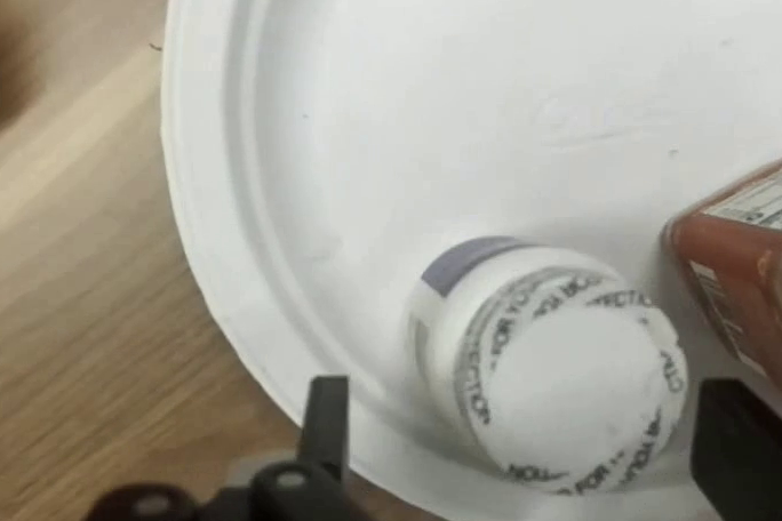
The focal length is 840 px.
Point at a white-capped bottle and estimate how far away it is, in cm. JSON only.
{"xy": [551, 368], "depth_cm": 13.9}
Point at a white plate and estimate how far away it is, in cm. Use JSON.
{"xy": [608, 82], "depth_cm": 21.7}
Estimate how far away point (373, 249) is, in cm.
22.6
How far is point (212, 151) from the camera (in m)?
0.203
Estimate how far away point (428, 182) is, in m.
0.223
